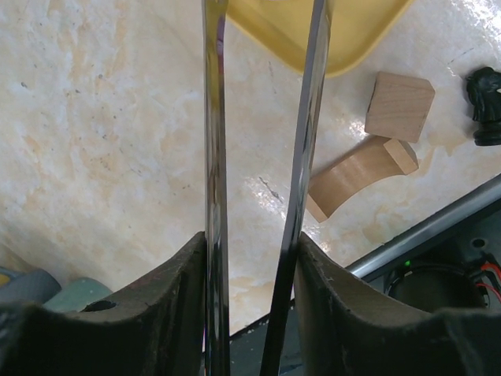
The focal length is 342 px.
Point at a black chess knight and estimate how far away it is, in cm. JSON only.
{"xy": [493, 104], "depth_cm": 18.4}
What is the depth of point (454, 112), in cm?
20.4
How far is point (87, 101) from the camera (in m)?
0.280
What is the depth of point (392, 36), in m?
0.195
